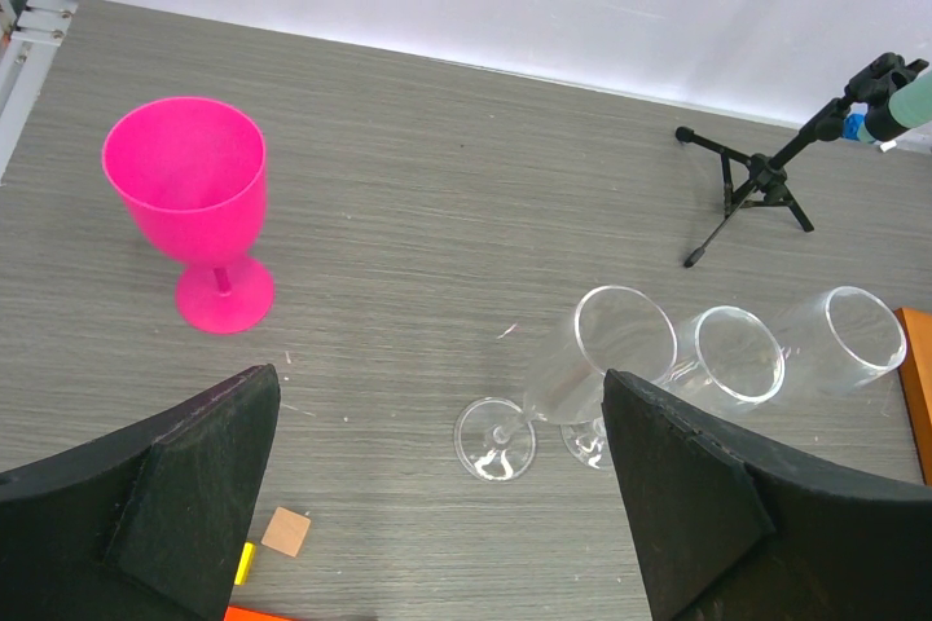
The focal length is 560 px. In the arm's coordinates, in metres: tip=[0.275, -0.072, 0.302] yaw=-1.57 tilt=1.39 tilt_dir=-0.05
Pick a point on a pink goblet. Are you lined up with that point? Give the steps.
Pink goblet: pixel (184, 149)
Where the gripper would land, going straight down: (350, 532)
Error right in the picture ≈ -0.130 m
Error up in the picture ≈ 0.202 m
Picture right, in the arm's axes = (cos(yaw), sin(yaw)) = (cos(-1.57), sin(-1.57)) = (0.001, -1.000)
Picture up, in the arm's axes = (-sin(yaw), cos(yaw)) = (1.000, 0.001)
Move = error right * picture right + error up * picture up = -0.130 * (0.001, -1.000) + 0.202 * (1.000, 0.001) = (0.202, 0.130) m
Goal = tip + move = (0.275, -0.072) + (0.202, 0.130) = (0.477, 0.058) m
Length of the move = sqrt(0.202^2 + 0.130^2) = 0.240 m
Lined up (within 0.02 m)? 0.240 >= 0.02, so no
